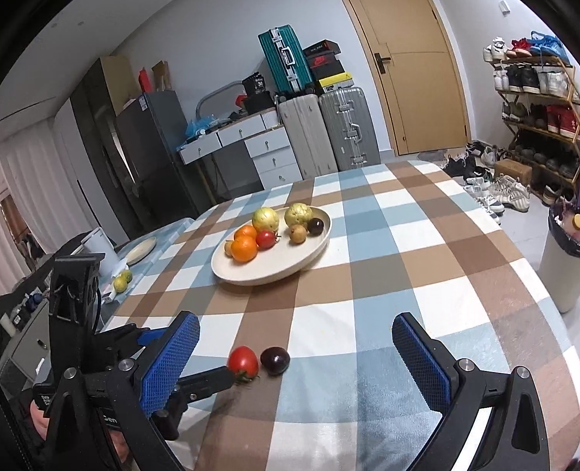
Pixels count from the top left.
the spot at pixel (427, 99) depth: 176.4 centimeters
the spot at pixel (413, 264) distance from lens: 24.6 centimeters
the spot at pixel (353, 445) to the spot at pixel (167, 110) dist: 261.1 centimeters
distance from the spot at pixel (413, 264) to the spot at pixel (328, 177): 41.3 centimeters
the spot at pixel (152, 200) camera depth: 223.8 centimeters
